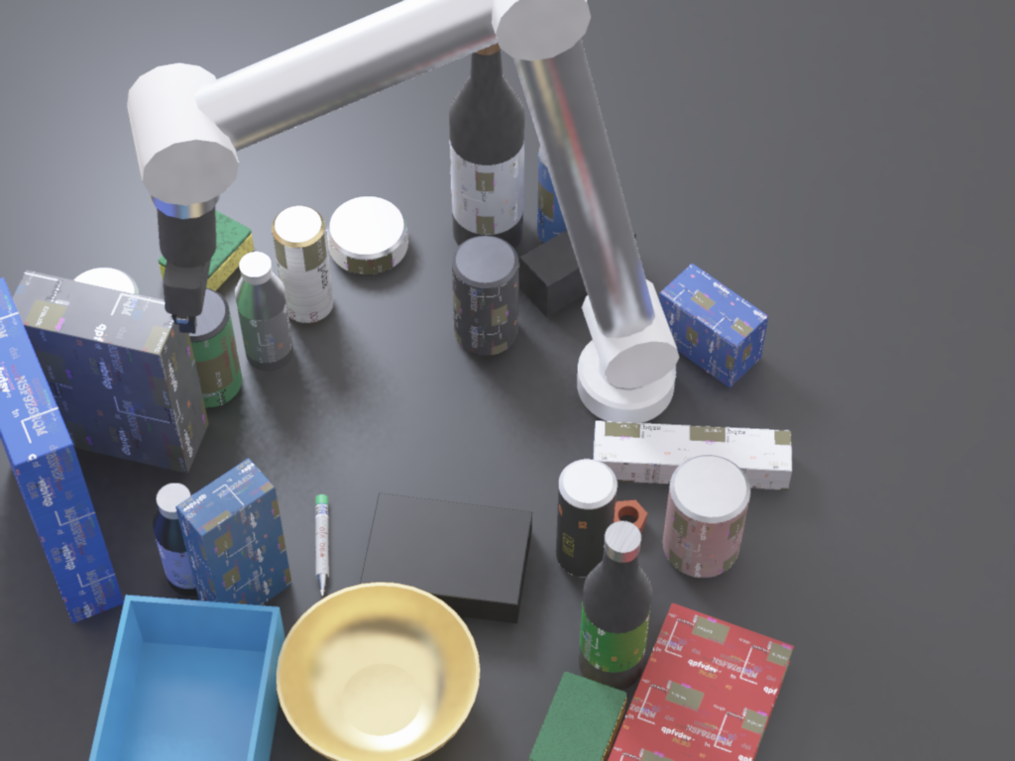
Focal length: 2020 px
Prompt: Find which of the can at 303,263 and the spot at 533,101 lies farther from the camera. Return JSON.
Response: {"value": "can at 303,263"}

Prompt: Find which of the spot at 775,47 and the spot at 479,309 lies farther from the camera. Return JSON.
Response: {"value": "spot at 775,47"}

Prompt: Find which of the spot at 608,97 and the box at 236,538 lies farther from the camera. Return JSON.
Response: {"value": "spot at 608,97"}

Prompt: Find which of the spot at 887,704 and the spot at 765,144 lies farther from the camera. Return JSON.
Response: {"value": "spot at 765,144"}

